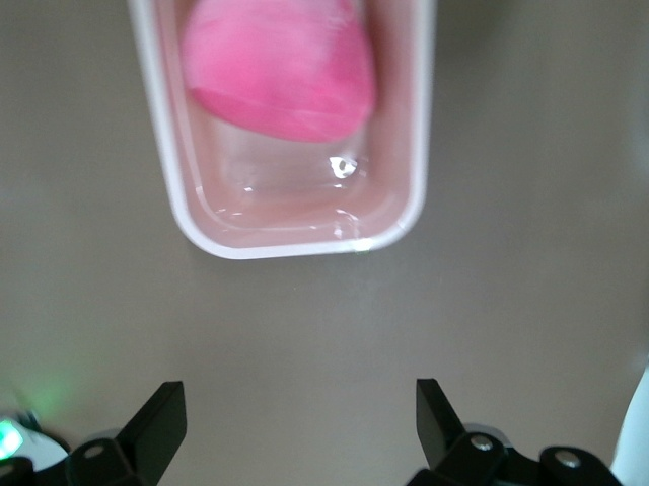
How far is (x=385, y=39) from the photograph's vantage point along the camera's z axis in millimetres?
405

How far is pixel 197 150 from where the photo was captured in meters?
0.407

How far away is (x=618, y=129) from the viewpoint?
1.652 feet

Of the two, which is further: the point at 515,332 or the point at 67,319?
the point at 515,332

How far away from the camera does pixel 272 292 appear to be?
55.2 centimetres

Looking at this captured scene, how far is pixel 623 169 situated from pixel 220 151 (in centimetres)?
52.9

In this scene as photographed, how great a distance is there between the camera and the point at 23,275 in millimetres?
513

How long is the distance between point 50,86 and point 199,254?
25.4 centimetres

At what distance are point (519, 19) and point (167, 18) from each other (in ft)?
1.257

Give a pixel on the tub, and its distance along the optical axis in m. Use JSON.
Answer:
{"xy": [183, 192], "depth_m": 0.348}

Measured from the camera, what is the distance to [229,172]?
1.562 feet

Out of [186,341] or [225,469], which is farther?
[225,469]

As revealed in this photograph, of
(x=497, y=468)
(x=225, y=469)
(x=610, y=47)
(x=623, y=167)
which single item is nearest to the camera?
(x=497, y=468)

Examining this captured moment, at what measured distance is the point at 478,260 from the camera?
55.9cm

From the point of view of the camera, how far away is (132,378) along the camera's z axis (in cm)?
58.7

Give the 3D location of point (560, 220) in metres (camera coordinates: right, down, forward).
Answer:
(0.327, -0.034, 0.547)

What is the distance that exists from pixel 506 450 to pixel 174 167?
32.3cm

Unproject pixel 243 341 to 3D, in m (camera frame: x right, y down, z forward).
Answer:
(-0.122, 0.143, 0.577)
